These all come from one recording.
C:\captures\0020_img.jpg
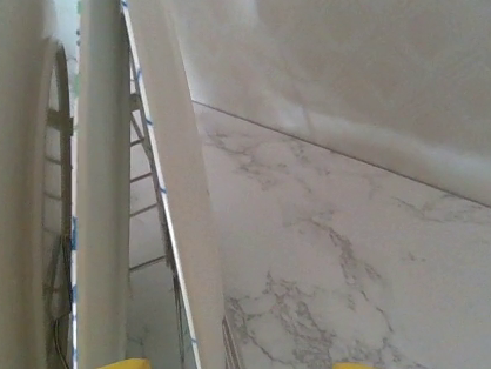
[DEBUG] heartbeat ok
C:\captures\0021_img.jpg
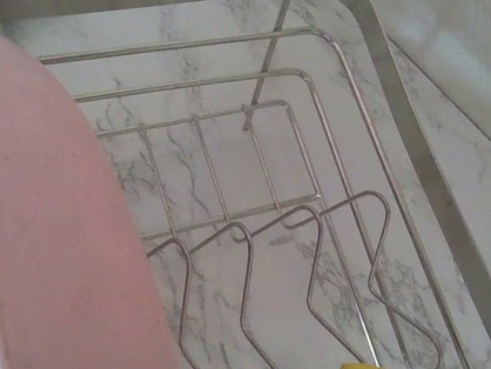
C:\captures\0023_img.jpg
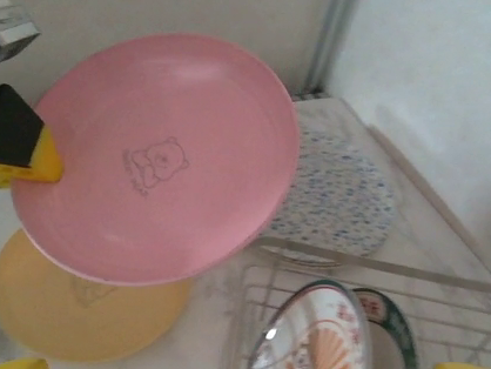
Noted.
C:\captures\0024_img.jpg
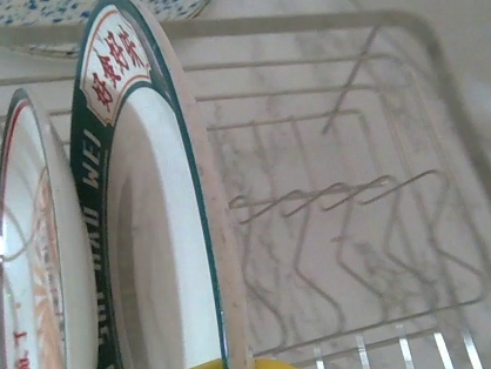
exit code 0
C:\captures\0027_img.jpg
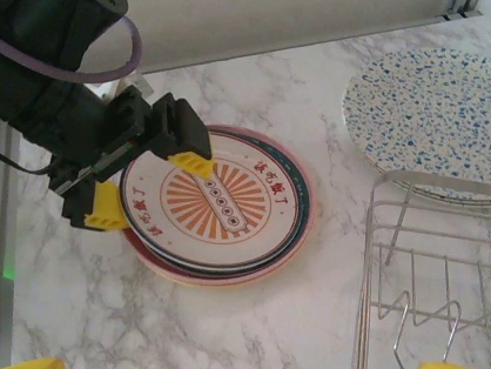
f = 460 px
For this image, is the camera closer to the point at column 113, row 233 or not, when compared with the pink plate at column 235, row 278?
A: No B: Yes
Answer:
A
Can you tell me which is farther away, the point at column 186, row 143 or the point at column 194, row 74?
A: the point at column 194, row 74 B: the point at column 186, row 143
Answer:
A
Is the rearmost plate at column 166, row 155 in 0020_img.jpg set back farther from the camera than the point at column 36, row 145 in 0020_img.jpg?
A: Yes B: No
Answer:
B
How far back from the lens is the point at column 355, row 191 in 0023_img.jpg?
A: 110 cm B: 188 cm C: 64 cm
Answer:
C
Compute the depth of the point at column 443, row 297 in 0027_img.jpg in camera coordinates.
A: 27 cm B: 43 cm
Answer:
B
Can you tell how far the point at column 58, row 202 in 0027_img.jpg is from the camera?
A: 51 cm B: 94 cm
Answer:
A
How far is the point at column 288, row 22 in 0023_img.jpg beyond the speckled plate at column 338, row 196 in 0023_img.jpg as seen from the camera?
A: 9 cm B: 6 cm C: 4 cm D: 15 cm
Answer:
D
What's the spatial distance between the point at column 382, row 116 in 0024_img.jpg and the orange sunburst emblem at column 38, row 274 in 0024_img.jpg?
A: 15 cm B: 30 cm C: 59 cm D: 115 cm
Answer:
B
